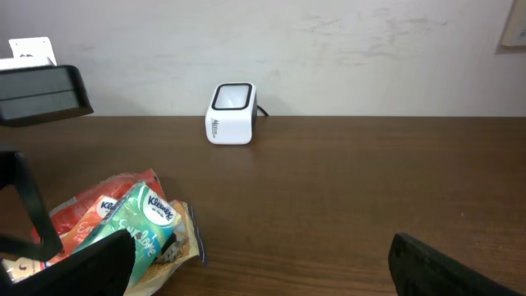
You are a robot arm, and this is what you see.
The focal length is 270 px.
The sideways correction needed to align the end effector with the teal pack at (x=143, y=215) is 4 inches left.
Relative to the jaws, the side-to-side position of the glossy red plastic snack packet at (x=66, y=214) is 9 inches left.
The along-axis distance from the fingertips to the glossy red plastic snack packet at (x=66, y=214) works out to 7 inches.
